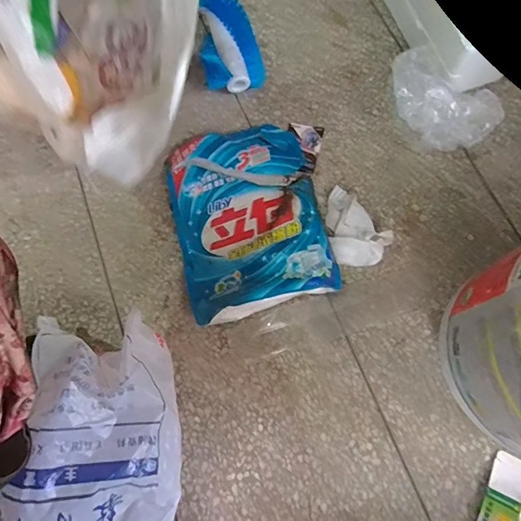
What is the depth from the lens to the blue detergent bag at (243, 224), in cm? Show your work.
Opposite edges: (240, 129), (267, 308)
Real size across the view ≈ 26.7 cm
Apparent size = √((267 - 240)² + (308 - 129)²) = 181 px
Focal length ≈ 400 px
Distance from the camera = focal length · real size / apparent size = 400 · 26.7 / 181 = 59.0 cm
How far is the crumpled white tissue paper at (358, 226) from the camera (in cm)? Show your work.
Opposite edges: (338, 185), (338, 264)
Real size across the view ≈ 11.4 cm
Apparent size = 264 - 185 = 79 px
Distance from the camera = focal length · real size / apparent size = 400 · 11.4 / 79 = 57.7 cm
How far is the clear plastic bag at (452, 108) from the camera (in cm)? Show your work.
Opposite edges: (392, 61), (491, 131)
Real size across the view ≈ 18.1 cm
Apparent size = √((491 - 392)² + (131 - 61)²) = 121 px
Distance from the camera = focal length · real size / apparent size = 400 · 18.1 / 121 = 59.8 cm
